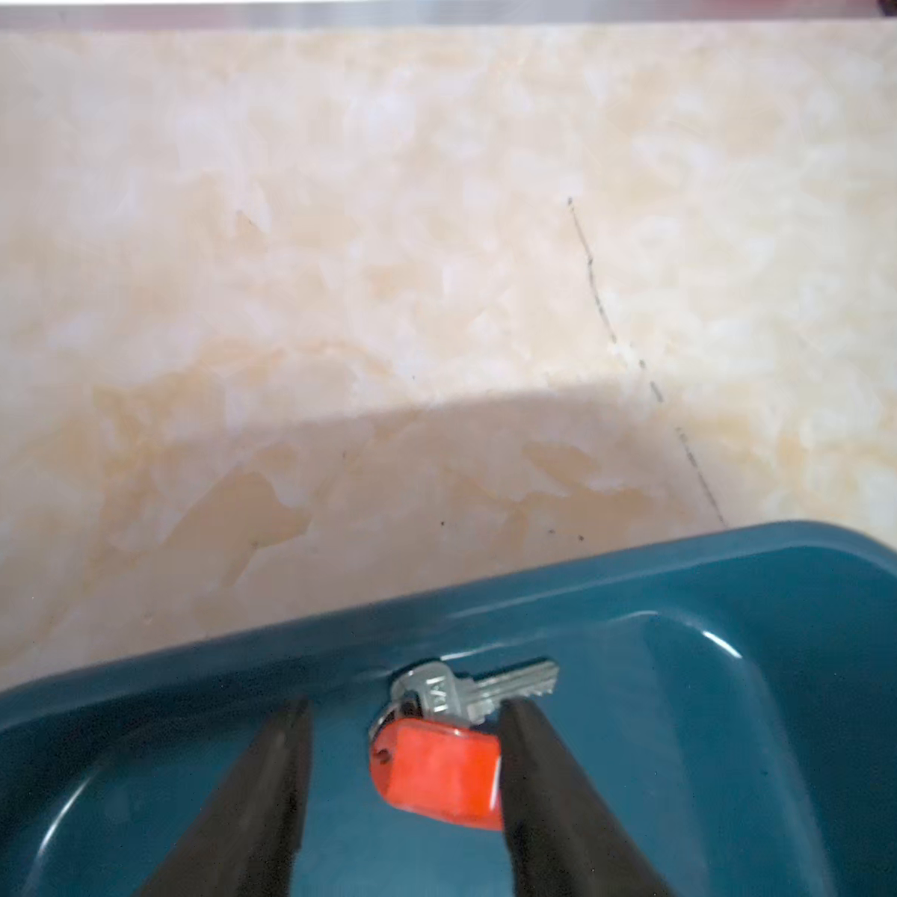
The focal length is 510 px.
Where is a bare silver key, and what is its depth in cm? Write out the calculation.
Location: (459, 699)
Opposite edges: (390, 693), (550, 692)
Size in the image = √((550 - 390)² + (693 - 692)²) = 160 px
Physical size ≈ 5.0 cm
Distance from the camera = focal length × physical size / size in the image = 510 × 5.0 / 160 = 15.9 cm
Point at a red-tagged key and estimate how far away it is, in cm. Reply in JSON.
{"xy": [433, 761], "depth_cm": 14.0}
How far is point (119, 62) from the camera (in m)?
0.205
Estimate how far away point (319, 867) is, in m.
0.135
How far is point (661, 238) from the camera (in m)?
0.226
